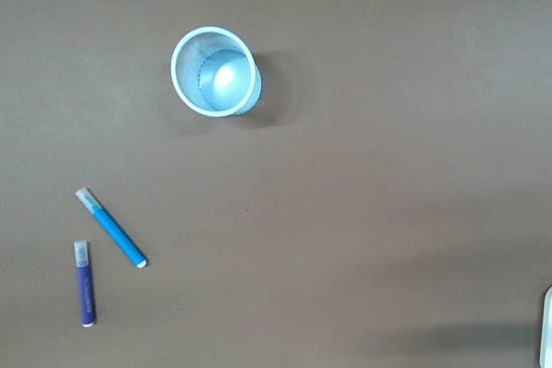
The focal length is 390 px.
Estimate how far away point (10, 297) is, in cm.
57.2
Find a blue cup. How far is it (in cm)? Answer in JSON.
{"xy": [214, 69], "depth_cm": 48.5}
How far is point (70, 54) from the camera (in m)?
0.496
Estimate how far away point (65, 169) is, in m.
0.531
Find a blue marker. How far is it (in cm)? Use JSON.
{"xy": [93, 205], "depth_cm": 53.6}
